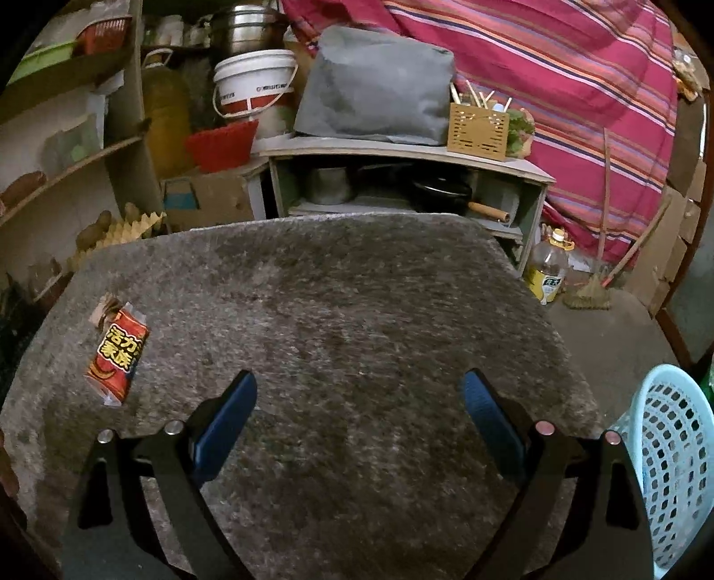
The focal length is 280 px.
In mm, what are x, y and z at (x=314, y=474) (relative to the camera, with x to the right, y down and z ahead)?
(-26, 108, 136)

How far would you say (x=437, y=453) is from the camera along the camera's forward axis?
0.471 feet

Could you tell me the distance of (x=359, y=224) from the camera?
1.177 feet

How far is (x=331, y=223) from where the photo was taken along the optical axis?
1.196ft

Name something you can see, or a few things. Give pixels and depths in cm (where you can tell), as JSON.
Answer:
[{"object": "light blue basket", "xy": [674, 451]}, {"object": "white bucket", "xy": [255, 85], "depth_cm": 63.9}, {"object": "wrapper", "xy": [117, 353]}, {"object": "wad", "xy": [104, 308]}, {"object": "bottle", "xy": [547, 272], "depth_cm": 84.7}, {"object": "low cabinet", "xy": [402, 179], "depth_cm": 73.5}]

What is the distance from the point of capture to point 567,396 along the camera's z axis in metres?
0.156

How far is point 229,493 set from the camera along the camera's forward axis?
0.121m

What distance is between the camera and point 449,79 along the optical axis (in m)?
0.511

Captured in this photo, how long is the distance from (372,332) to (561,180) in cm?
113.7

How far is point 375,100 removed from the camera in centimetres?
58.9

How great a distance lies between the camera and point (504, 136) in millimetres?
521

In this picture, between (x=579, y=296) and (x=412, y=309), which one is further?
(x=579, y=296)

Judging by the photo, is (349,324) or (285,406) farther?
(349,324)

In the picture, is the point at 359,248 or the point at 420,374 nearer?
the point at 420,374

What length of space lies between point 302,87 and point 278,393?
994mm

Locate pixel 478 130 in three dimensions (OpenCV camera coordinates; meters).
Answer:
(0.291, -0.394, 0.536)

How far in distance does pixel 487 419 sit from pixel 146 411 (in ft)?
0.769

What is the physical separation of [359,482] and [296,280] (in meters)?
0.202
